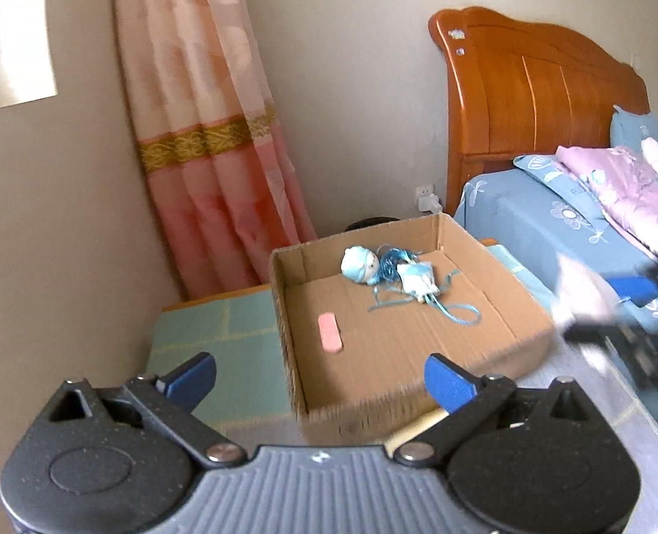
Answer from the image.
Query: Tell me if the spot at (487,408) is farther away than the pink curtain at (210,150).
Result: no
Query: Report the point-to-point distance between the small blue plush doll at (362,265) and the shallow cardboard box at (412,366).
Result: 14.5 cm
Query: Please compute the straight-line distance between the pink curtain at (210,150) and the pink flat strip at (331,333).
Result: 44.5 cm
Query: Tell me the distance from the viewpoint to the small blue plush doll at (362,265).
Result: 40.7 cm
